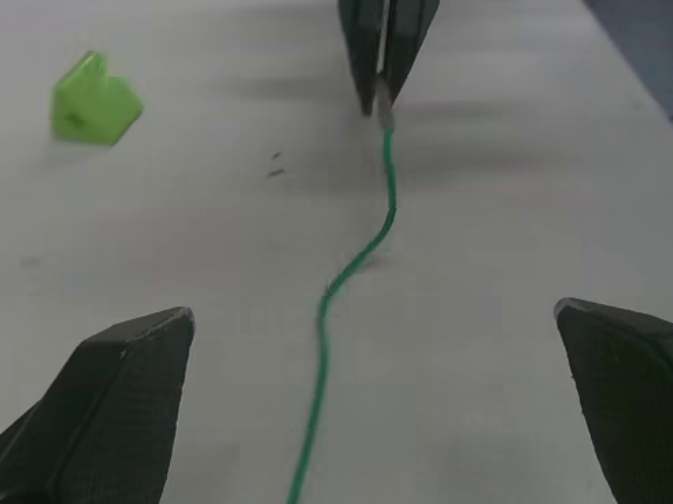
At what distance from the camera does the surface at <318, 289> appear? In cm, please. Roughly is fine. 18
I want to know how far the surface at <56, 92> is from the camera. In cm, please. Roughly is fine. 23
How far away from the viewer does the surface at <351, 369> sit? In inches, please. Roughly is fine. 6
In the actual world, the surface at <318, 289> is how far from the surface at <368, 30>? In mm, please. 93
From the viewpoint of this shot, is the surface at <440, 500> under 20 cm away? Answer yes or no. Yes.
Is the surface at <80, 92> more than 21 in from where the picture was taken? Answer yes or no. No.
